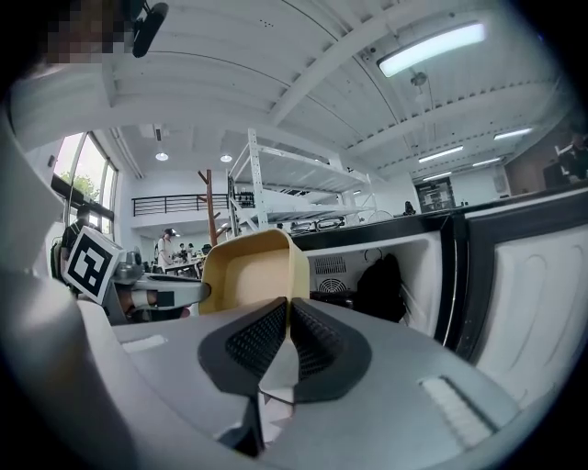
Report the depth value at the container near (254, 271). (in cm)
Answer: 16.7 centimeters
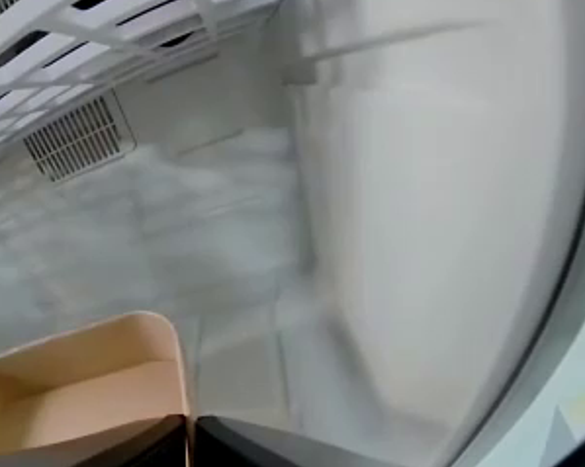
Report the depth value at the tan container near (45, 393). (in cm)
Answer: 11.5 centimeters
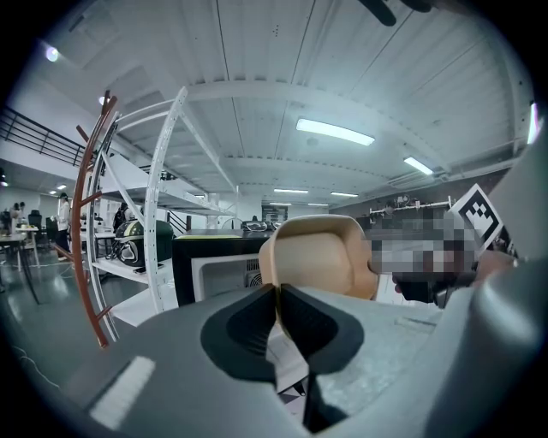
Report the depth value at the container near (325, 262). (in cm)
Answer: 16.0 centimeters
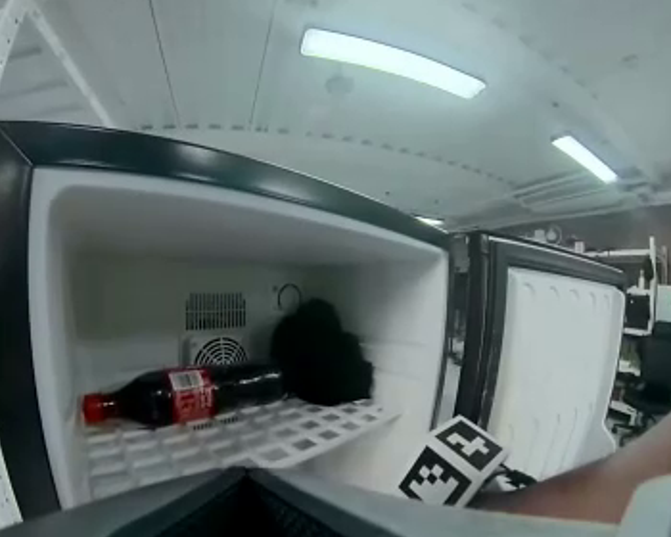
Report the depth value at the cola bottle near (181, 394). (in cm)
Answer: 23.2 centimeters
